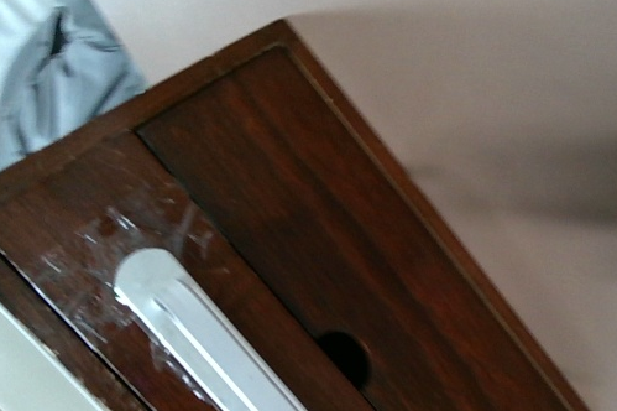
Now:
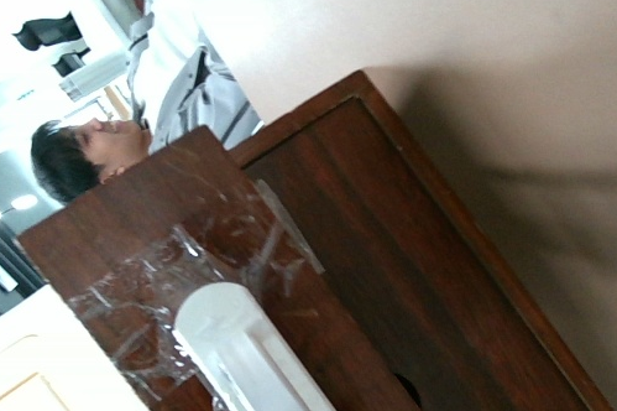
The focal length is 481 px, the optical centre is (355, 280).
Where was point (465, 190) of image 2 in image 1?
[400, 141]
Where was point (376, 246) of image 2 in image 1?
[314, 202]
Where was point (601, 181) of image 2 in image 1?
[557, 110]
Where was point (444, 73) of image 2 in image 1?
[386, 7]
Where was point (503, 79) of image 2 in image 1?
[456, 7]
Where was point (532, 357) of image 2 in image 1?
[472, 308]
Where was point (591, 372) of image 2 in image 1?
[526, 318]
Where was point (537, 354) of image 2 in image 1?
[476, 306]
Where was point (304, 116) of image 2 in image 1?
[225, 58]
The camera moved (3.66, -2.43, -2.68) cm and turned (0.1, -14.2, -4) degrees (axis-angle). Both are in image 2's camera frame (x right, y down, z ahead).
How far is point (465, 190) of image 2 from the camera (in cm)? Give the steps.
Same point in image 1: (400, 141)
Lens distortion: small
Without the rotation = (400, 141) rotated by (-0.1, 14.2, 4) degrees = (536, 142)
Shift in x = 536 − 465 = 71 px
Pixels from centre = 536 − 355 = 181 px
Depth = (focal length × move right − pixels from centre × move ahead) ÷ shift = (481 × 3.66 − 181 × (-2.68)) ÷ 71 = (1760.46 − (-485.08)) ÷ 71 = 2245.54 ÷ 71 = 31.6 cm
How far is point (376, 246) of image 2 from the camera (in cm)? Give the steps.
Same point in image 1: (314, 202)
Lens distortion: small
Without the rotation = (314, 202) rotated by (-0.1, 14.2, 4) degrees = (440, 204)
Shift in x = 440 − 376 = 64 px
Pixels from centre = 440 − 355 = 85 px
Depth = (focal length × move right − pixels from centre × move ahead) ÷ shift = (481 × 3.66 − 85 × (-2.68)) ÷ 64 = (1760.46 − (-227.8)) ÷ 64 = 1988.26 ÷ 64 = 31.1 cm
